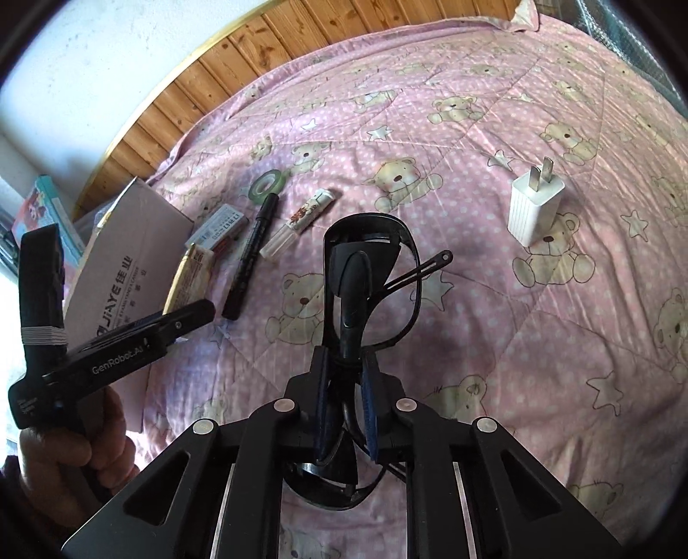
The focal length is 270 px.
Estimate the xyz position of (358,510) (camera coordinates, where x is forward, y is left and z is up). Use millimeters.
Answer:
(105, -10, -122)

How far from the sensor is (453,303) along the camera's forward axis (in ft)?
0.468

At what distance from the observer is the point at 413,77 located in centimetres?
28.3

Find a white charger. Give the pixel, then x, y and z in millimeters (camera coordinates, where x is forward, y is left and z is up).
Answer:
(535, 206), at (106, -102, 41)

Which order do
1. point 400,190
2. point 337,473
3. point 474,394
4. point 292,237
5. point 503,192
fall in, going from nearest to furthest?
point 337,473, point 474,394, point 503,192, point 400,190, point 292,237

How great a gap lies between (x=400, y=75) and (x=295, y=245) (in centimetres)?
32.4

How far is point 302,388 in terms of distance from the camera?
88mm

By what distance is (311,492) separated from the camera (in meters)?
0.083

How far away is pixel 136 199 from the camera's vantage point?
25.4cm

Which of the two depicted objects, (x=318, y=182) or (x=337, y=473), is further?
(x=318, y=182)

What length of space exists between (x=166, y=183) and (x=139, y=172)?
0.283 metres

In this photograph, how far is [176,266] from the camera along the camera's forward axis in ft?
1.033

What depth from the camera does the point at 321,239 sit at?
210 millimetres

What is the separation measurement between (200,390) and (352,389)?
16.2 centimetres

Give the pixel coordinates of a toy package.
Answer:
(38, 211)

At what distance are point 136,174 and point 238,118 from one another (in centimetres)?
46.4

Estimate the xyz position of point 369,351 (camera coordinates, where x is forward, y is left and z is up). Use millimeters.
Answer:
(113, -12, -29)

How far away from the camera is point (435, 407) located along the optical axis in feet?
0.401

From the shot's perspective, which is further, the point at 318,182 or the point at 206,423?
the point at 318,182
